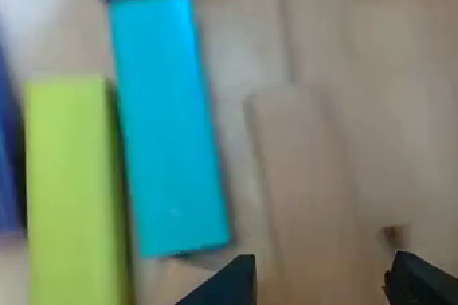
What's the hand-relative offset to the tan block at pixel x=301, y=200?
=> left by 0.01m / up by 0.01m / forward by 0.02m
